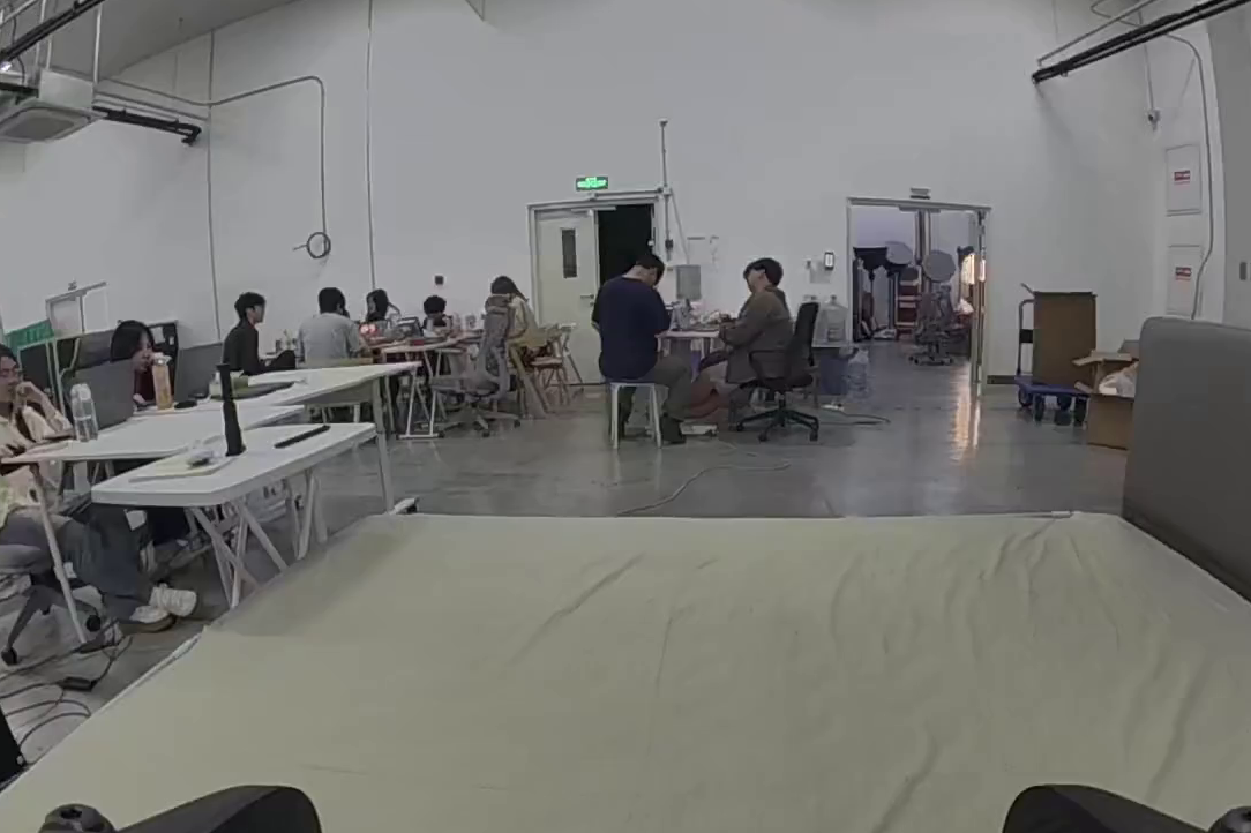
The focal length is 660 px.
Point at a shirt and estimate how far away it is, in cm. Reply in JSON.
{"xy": [627, 313], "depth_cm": 415.2}
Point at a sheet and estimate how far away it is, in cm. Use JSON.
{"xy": [658, 793], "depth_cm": 68.0}
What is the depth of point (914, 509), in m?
3.137
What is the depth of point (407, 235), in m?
6.897
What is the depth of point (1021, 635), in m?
0.940
